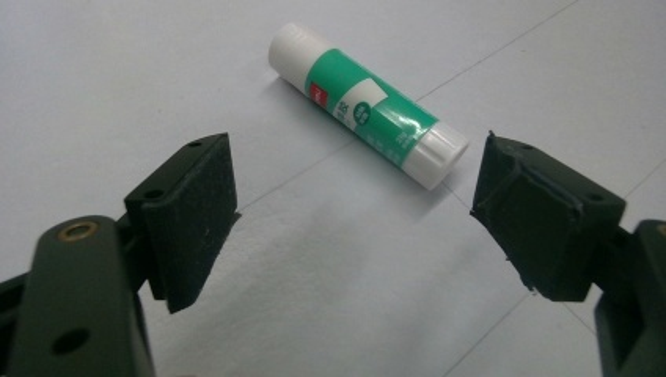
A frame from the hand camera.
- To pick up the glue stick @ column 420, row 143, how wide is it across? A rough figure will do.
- Roughly 0.02 meters.
